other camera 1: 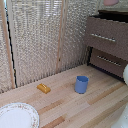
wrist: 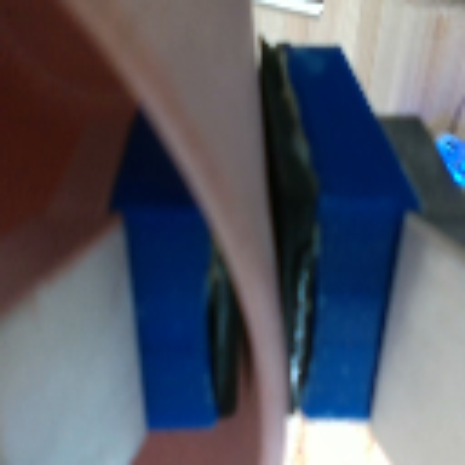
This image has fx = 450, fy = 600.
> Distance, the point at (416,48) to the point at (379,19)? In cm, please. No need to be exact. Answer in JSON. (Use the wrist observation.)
{"estimate_cm": 6}
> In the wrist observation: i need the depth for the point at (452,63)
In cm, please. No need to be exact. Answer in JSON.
{"estimate_cm": 65}
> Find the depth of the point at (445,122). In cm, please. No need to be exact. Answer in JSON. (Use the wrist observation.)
{"estimate_cm": 68}
